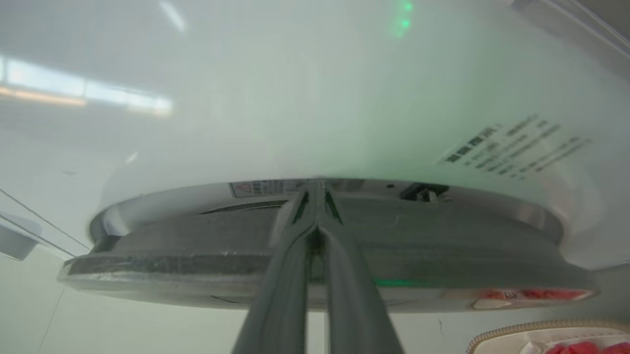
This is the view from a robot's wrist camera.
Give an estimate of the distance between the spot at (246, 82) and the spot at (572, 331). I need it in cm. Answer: 57.5 cm
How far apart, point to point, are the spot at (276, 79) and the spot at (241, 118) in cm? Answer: 2.1 cm
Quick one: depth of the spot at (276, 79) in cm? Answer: 7.7 cm
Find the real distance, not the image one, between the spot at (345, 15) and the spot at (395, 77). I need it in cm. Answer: 2.6 cm
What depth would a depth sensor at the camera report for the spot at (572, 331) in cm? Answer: 34.9 cm
